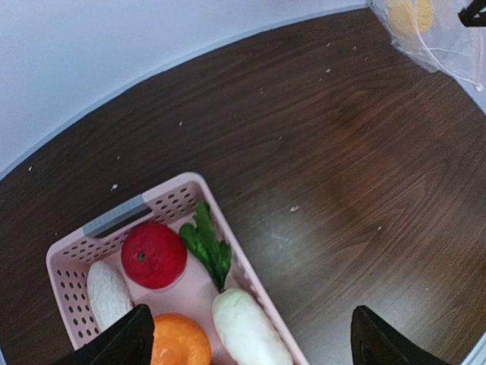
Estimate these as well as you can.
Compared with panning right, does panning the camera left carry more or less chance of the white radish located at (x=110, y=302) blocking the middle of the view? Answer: More
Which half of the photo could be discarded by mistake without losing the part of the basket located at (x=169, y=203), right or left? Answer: Right
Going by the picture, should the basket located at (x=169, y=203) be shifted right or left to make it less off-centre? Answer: Right
